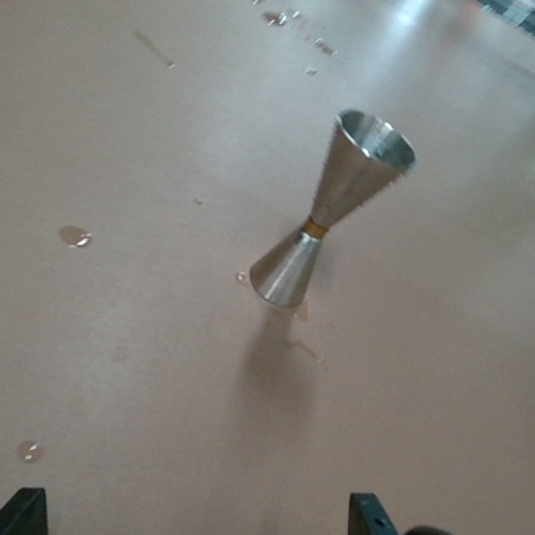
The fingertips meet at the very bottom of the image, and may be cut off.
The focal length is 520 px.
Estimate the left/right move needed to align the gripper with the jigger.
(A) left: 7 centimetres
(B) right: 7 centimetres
(B)
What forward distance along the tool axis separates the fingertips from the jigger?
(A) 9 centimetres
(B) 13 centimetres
(B)
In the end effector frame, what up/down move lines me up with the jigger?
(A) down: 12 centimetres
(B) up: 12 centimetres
(B)
